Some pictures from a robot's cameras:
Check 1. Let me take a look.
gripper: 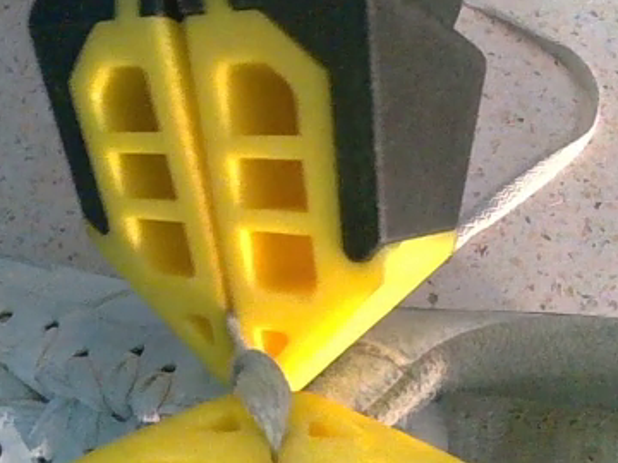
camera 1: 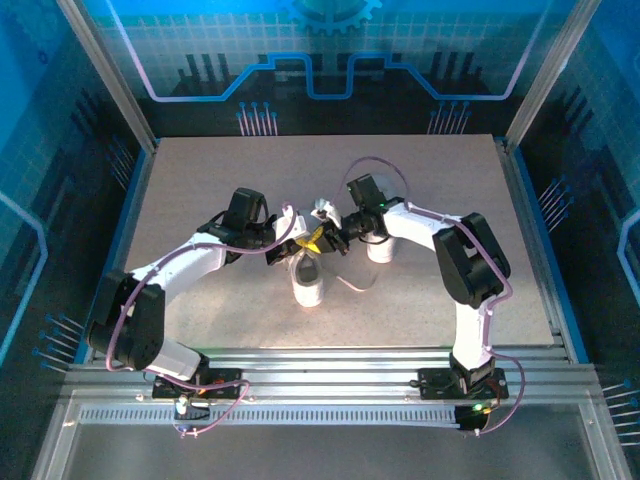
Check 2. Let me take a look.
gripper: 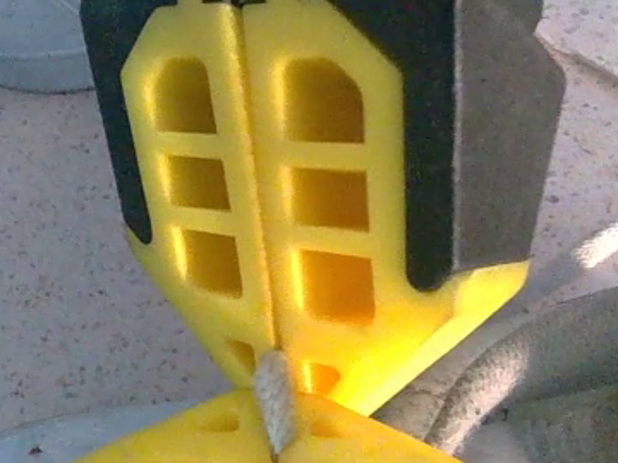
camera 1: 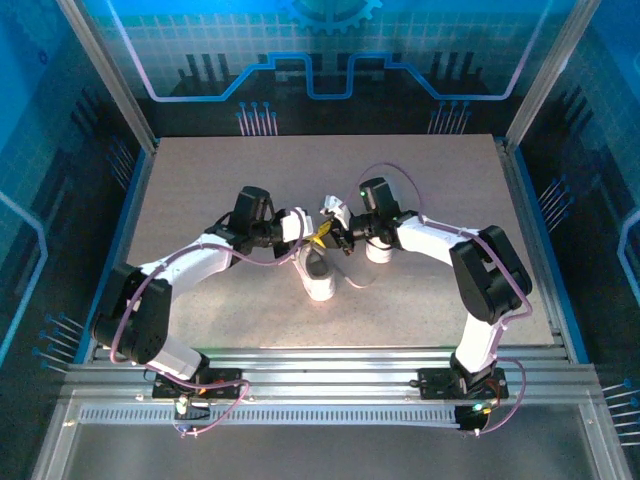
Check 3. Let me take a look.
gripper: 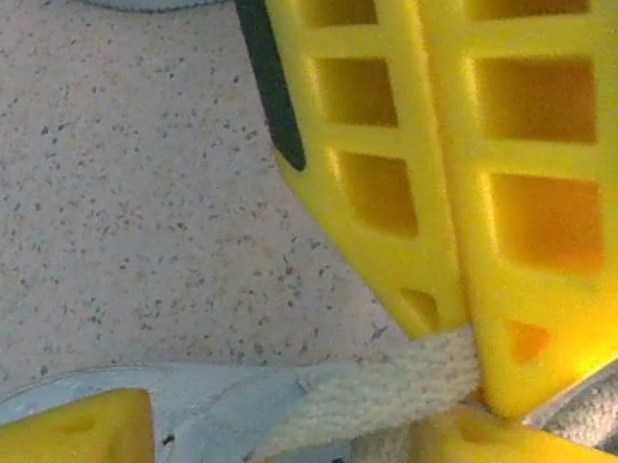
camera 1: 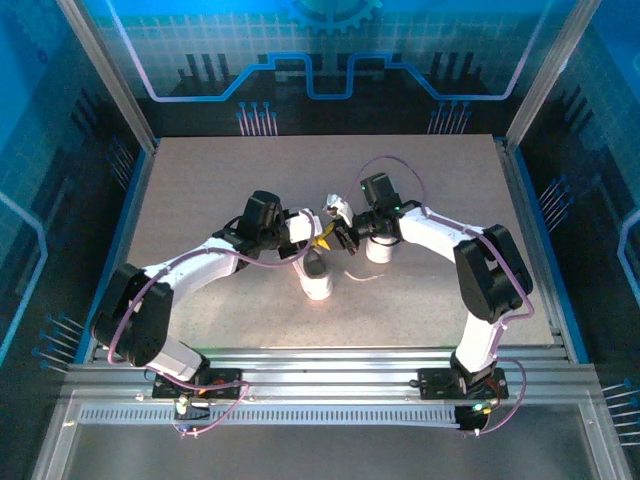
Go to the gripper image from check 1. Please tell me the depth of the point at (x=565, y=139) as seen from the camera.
It's about 247 mm away.
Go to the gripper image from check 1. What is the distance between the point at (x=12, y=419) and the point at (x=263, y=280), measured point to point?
The distance is about 84 mm.
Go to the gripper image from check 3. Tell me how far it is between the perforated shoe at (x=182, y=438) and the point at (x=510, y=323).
Around 99 mm.
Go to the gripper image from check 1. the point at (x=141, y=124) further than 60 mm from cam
yes
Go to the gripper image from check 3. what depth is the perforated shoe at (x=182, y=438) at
149 mm.
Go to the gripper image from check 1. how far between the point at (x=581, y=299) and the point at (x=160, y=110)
The distance is about 177 mm.
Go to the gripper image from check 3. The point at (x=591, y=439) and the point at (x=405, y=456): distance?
35 mm or so.
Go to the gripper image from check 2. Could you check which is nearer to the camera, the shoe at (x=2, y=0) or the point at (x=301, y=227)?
The closer one is the point at (x=301, y=227).
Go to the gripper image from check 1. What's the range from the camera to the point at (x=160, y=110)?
The camera is 91 mm from the point at (x=160, y=110).
